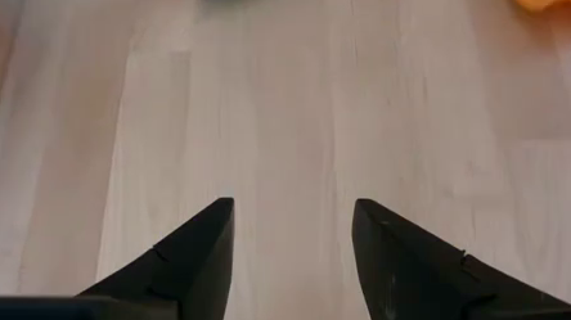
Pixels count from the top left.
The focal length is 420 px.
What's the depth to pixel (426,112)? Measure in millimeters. roughly 260 mm
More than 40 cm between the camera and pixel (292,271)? no
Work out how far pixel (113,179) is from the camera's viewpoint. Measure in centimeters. roughly 25.5 cm
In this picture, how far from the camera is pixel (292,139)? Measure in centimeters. roughly 25.8 cm
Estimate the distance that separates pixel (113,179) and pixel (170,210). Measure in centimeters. roughly 4.3 cm
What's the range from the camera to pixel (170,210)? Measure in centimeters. roughly 24.7 cm
